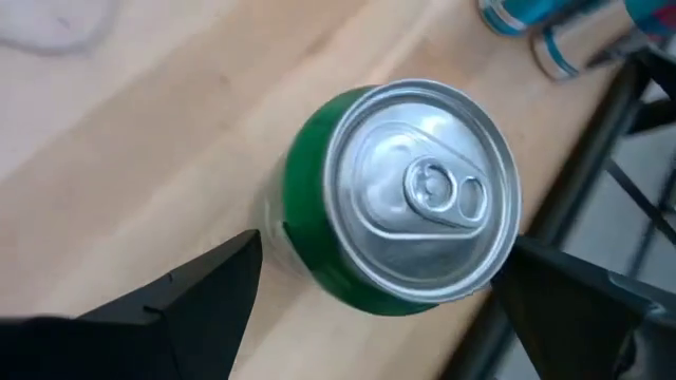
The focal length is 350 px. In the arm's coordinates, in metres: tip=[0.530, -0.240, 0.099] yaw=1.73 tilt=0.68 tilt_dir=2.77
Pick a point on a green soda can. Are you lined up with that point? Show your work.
Green soda can: pixel (396, 201)
Spot straight below the gripper: (370, 249)
Offset right in the picture ≈ -0.007 m (measured parallel to the ground, though from here the point appears right of the landing spot)
Offset up in the picture ≈ 0.010 m
Picture right, in the arm's axes = (cos(yaw), sin(yaw)) = (cos(1.73), sin(1.73)) = (-0.159, 0.987)
Picture up, in the arm's axes = (-sin(yaw), cos(yaw)) = (-0.987, -0.159)
Move = offset right × picture right + offset up × picture up = -0.007 × (-0.159, 0.987) + 0.010 × (-0.987, -0.159) = (-0.009, -0.008) m
Goal = tip + move = (0.530, -0.240) + (-0.009, -0.008) = (0.521, -0.248) m
Length of the move = √((-0.009)² + (-0.008)²) = 0.012 m
Lined up (within 0.02 m)? 0.012 < 0.02, so yes
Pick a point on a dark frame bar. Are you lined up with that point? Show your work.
Dark frame bar: pixel (592, 127)
Spot straight below the gripper: (370, 249)
Offset right in the picture ≈ 0.246 m
Offset up in the picture ≈ 0.108 m
Picture right, in the arm's axes = (cos(yaw), sin(yaw)) = (cos(1.73), sin(1.73)) = (-0.159, 0.987)
Picture up, in the arm's axes = (-sin(yaw), cos(yaw)) = (-0.987, -0.159)
Move = offset right × picture right + offset up × picture up = 0.246 × (-0.159, 0.987) + 0.108 × (-0.987, -0.159) = (-0.146, 0.226) m
Goal = tip + move = (0.530, -0.240) + (-0.146, 0.226) = (0.384, -0.014) m
Length of the move = √((-0.146)² + 0.226²) = 0.269 m
Lined up (within 0.02 m)? 0.269 ≥ 0.02, so no
